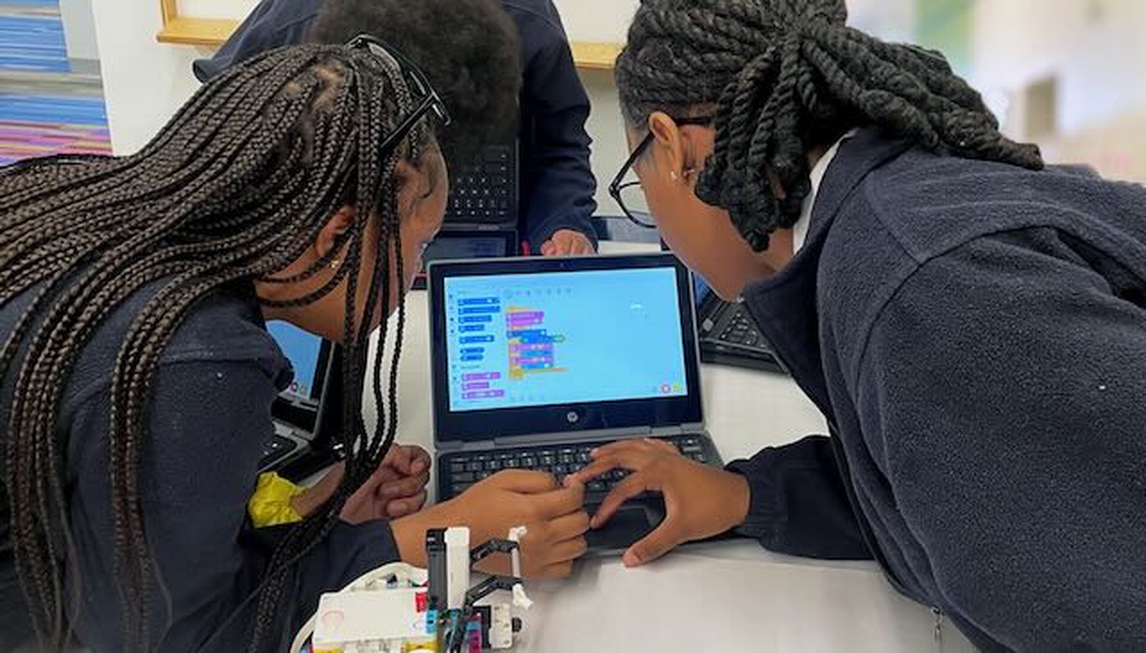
> Before the grasp: does the laptop near (563, 373) fit within a 40 centimetres grip aperture? Return a boolean.
True
> Roughly how long would you say the laptop keyboard near (550, 464) is (cm)? Write numbers in words.
Twenty-six centimetres
> Camera-to-laptop near (563, 373) range (cm)? Write numbers in words.
One hundred sixty centimetres
